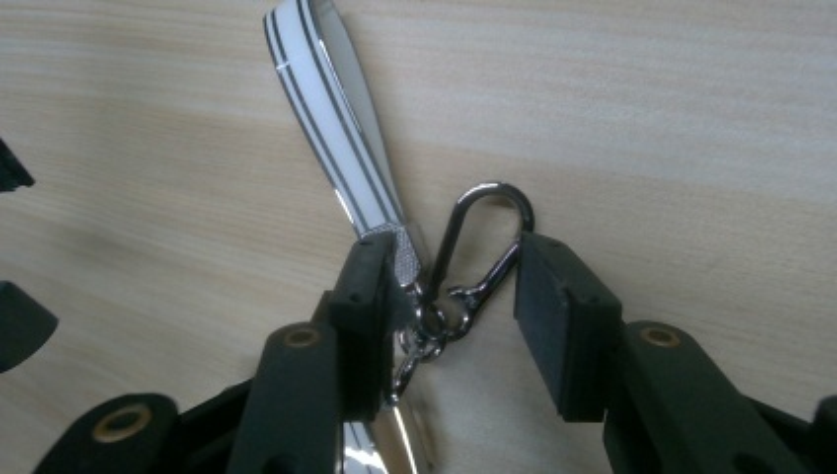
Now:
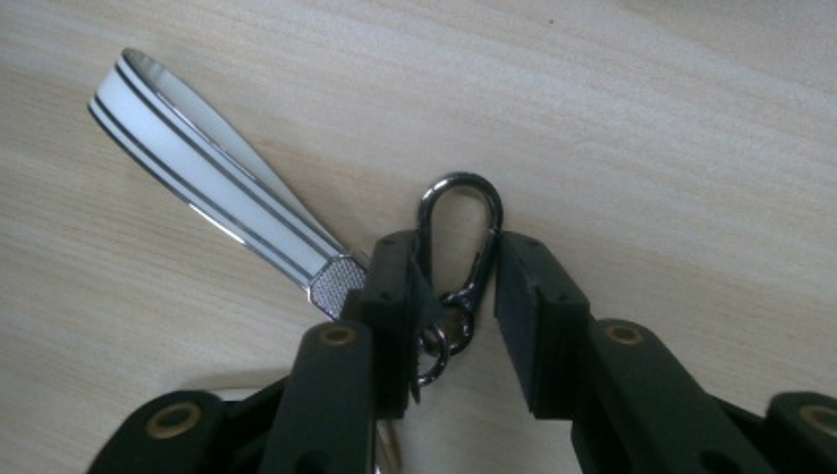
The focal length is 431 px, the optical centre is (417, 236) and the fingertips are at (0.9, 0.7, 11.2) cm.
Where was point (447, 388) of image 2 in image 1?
[476, 383]
